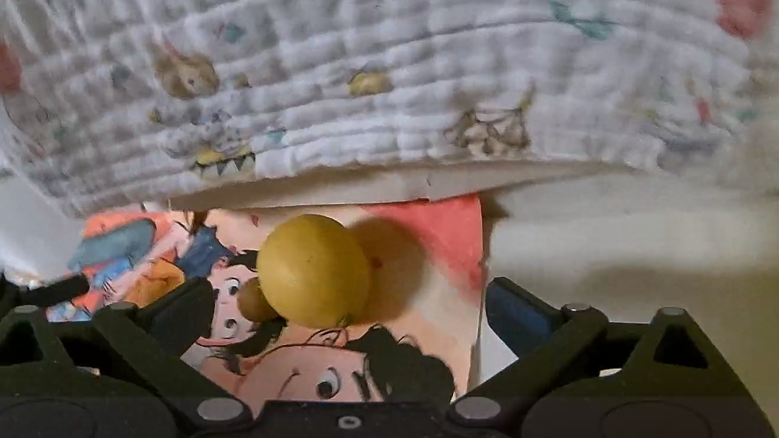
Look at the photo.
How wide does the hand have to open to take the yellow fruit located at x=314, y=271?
6cm
